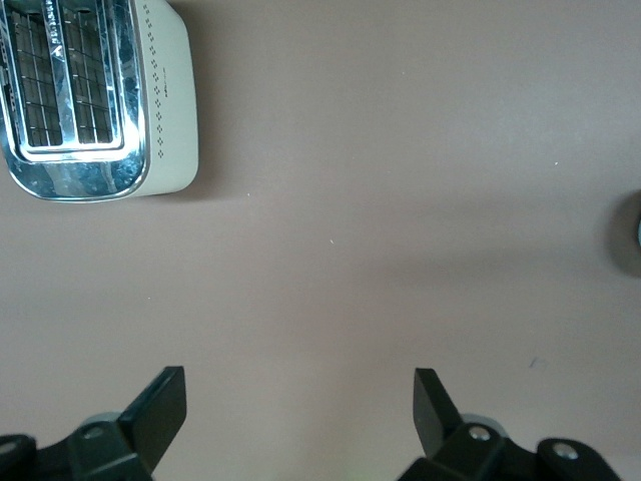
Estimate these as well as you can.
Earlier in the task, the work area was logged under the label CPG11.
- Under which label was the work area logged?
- CPG11
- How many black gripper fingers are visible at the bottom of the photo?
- There are two black gripper fingers visible.
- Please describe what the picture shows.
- The picture shows a white and chrome toaster at the upper left of a plain, light-coloured surface, with black gripper fingers along the bottom and a small part of another object at the right edge.
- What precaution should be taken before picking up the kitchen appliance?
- Ensure it is unplugged and cool.
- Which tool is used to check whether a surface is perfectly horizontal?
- A spirit level.
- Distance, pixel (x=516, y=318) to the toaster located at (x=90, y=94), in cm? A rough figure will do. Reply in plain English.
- roughly 64 centimetres
